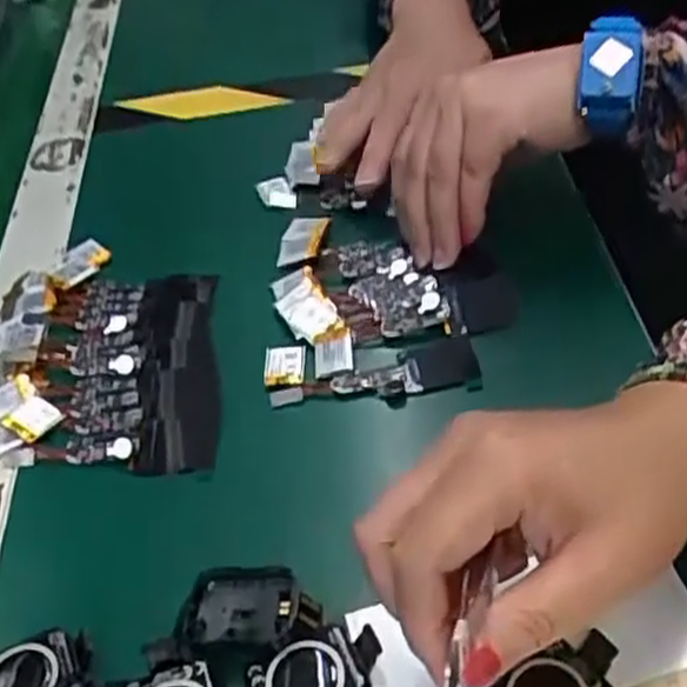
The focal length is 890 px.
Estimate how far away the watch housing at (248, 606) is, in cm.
33.5
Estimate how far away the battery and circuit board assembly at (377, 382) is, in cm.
43.7
